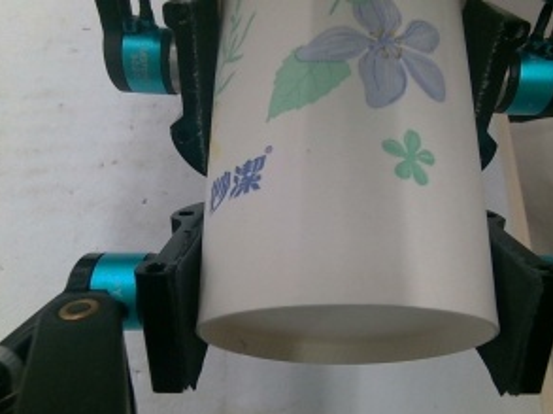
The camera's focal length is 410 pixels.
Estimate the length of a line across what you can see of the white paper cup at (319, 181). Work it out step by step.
True size ~ 4.5 cm
Edge pixels: (208, 181), (480, 181)
Size in the image = 480 - 208 = 272 px
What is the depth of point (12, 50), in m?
0.229
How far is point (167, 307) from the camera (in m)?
0.070
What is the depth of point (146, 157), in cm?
21.1
